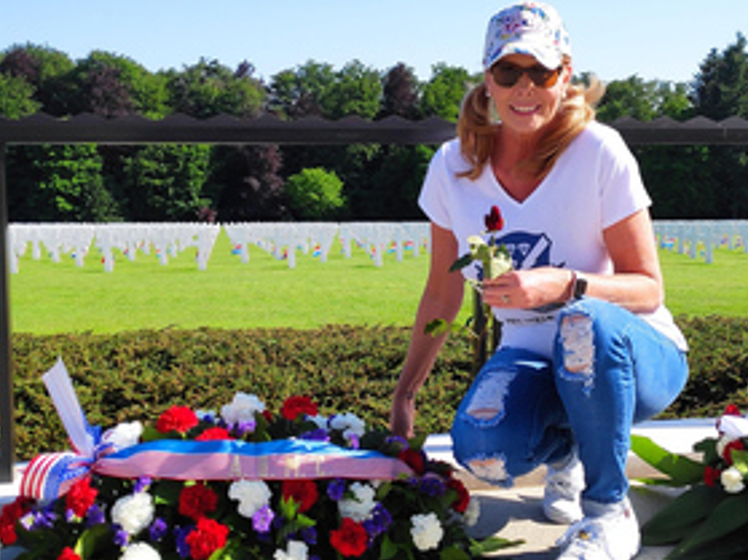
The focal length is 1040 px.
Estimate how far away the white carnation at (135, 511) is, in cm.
249.0
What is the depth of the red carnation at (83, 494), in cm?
250.8
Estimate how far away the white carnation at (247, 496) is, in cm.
255.9
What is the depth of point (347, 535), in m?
2.572
